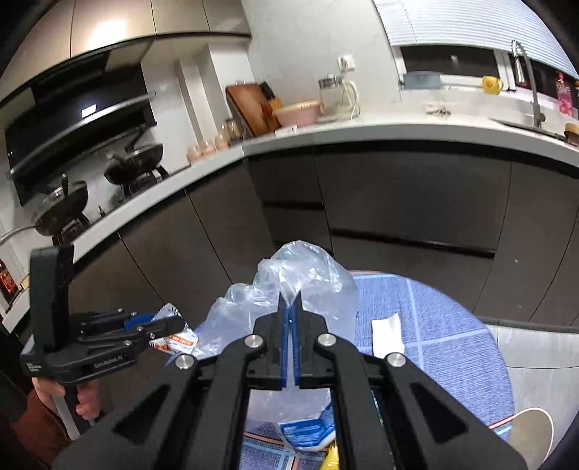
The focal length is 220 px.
How far do you reckon the spot at pixel (267,113) is from the spot at pixel (367,265)? [mm]
1013 millimetres

Tell me the distance between the camera and the spot at pixel (351,109). [mm]
924 millimetres

how far is it the spot at pixel (124,230) to the spot at pixel (359,324)
[mm]
729 millimetres

Estimate the camera's range to the spot at pixel (124,230). [mm]
587 millimetres

farther from camera: the spot at pixel (267,113) or the spot at pixel (359,324)?
The spot at pixel (267,113)

From the camera's viewpoint, is the spot at pixel (367,265) closer in than the spot at pixel (261,214)?
Yes

What is the true 3D distance from the spot at pixel (351,109) to the spot at pixel (277,247)? [mm]
818 millimetres

